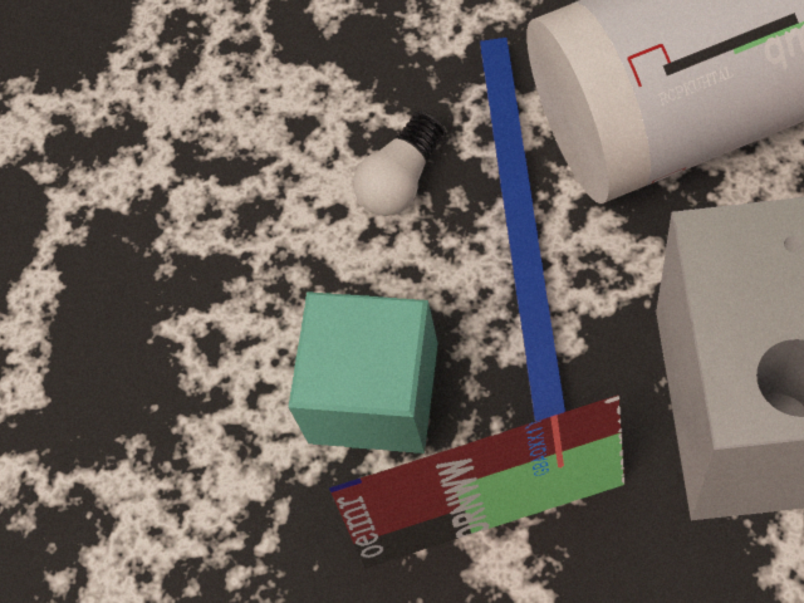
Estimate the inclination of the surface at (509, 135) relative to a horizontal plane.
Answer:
Roughly 0°
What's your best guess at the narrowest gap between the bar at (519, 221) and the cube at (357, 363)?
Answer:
Roughly 2.9 centimeters
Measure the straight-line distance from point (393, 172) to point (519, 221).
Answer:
Roughly 4.7 centimeters
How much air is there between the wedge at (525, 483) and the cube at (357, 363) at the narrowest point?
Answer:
Roughly 1.9 centimeters
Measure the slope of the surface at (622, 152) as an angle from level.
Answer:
Roughly 64°
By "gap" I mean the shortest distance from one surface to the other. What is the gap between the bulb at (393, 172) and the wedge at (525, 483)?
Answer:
Roughly 10.4 centimeters
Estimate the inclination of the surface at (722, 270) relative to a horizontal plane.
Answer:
Roughly 0°
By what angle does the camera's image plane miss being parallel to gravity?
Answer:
Roughly 65°
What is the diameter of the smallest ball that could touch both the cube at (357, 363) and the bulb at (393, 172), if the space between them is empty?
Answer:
Roughly 4.4 centimeters
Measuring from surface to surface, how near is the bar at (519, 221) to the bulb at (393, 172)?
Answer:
Roughly 1.7 centimeters
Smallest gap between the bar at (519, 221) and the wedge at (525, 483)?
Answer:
Roughly 1.0 centimeters
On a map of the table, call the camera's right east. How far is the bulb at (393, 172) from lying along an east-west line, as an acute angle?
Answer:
Roughly 56°
